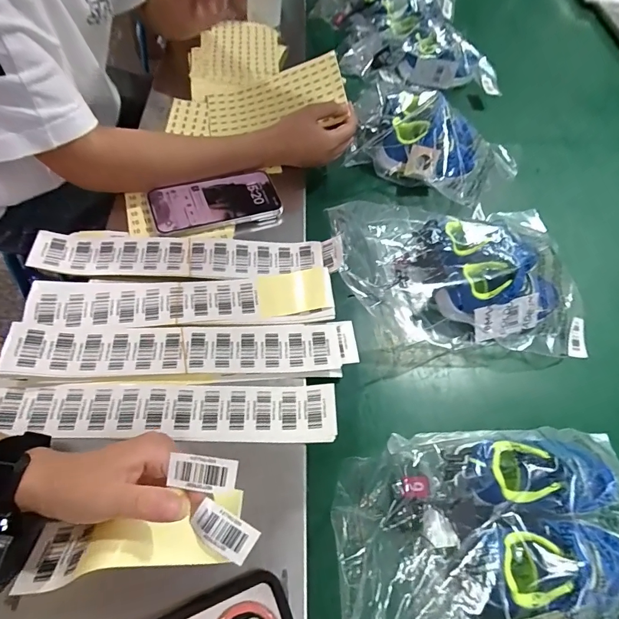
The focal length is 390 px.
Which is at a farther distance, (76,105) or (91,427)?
(76,105)

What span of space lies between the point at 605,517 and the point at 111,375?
1.586 feet

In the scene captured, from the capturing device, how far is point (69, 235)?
442mm

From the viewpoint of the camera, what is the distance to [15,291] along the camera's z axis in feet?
3.876

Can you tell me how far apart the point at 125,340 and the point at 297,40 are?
756mm

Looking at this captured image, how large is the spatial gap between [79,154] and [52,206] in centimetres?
33.2

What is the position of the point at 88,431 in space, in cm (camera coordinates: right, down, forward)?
(-20.1, 11.1, 35.2)

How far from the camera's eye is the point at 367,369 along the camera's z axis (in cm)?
45.0

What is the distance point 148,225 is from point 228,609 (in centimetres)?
39.7

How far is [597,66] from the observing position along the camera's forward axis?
0.924m

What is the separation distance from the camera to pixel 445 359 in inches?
18.41

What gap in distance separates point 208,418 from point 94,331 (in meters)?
0.150

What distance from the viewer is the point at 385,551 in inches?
10.69

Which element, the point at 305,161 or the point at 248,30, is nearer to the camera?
the point at 305,161

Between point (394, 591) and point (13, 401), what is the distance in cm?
35.9

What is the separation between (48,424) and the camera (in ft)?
1.150

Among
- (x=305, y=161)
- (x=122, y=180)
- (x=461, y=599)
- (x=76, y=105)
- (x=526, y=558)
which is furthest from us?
(x=305, y=161)

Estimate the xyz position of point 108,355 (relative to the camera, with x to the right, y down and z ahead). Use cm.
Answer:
(-20.0, 4.5, 38.3)

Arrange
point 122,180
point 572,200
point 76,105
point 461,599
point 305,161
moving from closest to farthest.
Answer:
point 461,599 < point 76,105 < point 122,180 < point 305,161 < point 572,200

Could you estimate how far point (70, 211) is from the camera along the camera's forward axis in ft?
2.289

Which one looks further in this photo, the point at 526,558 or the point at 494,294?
the point at 494,294

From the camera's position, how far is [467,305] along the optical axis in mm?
456

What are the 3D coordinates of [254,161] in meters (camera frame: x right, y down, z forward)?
(-0.074, -0.198, 0.515)
